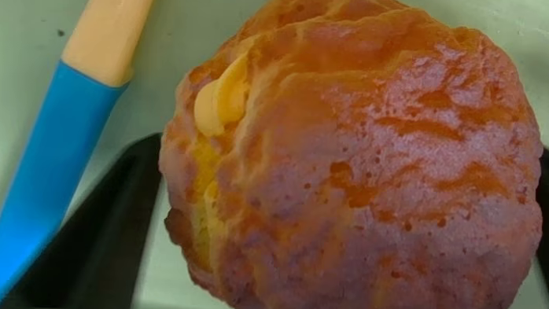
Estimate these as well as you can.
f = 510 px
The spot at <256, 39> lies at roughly 8 cm from the camera.
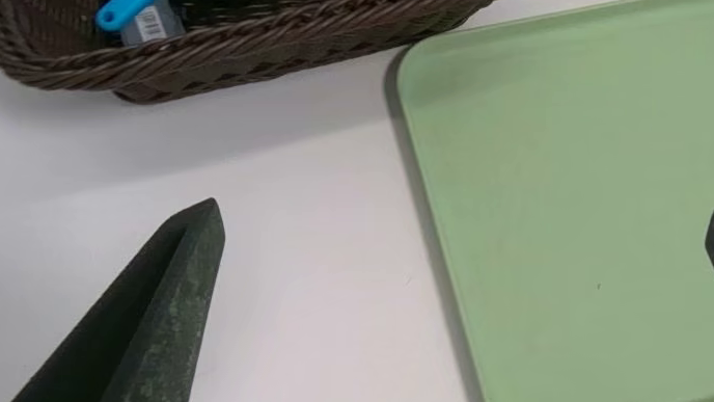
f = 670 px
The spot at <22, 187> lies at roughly 42 cm from the camera.
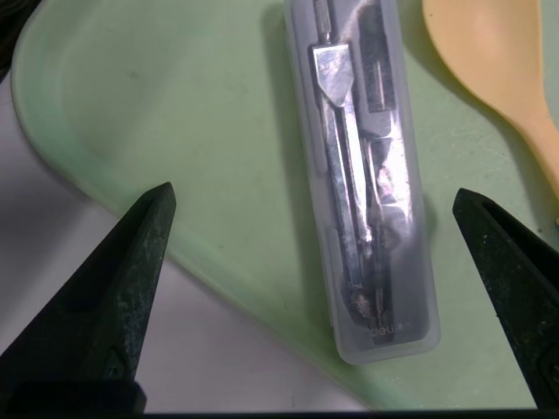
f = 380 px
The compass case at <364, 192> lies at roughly 12 cm from the camera.
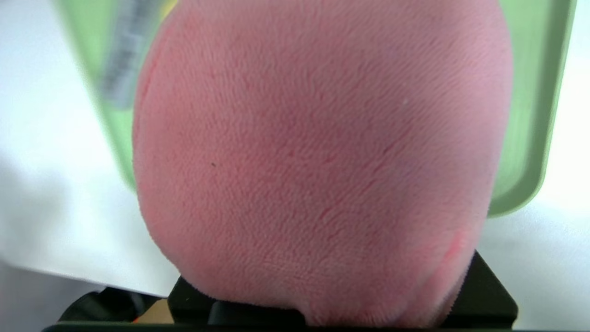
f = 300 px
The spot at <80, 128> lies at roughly 34 cm from the camera.
